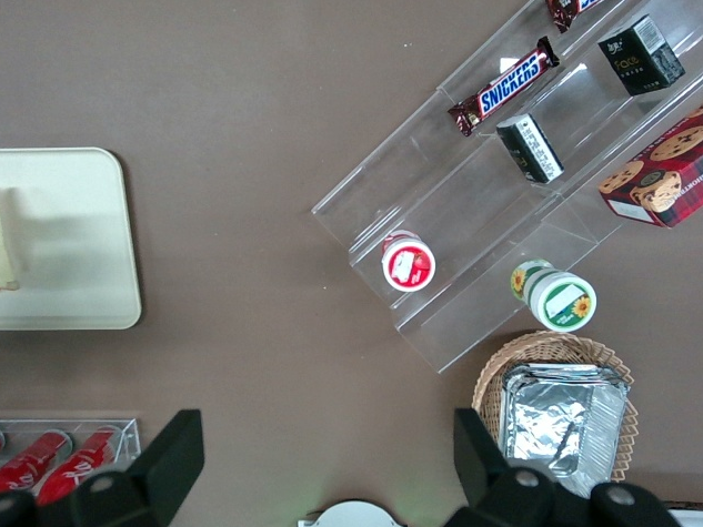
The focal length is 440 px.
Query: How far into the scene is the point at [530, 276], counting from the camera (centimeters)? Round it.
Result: Estimated at 43 centimeters.
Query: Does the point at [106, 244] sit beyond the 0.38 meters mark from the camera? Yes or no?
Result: Yes
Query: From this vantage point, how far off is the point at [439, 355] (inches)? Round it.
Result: It's roughly 22 inches from the lens.
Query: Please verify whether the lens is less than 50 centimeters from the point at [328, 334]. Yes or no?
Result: No
